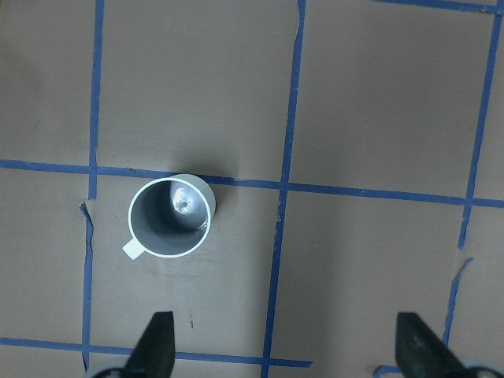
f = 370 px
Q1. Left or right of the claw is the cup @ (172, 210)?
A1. Left

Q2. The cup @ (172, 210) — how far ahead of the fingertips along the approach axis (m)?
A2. 0.306 meters

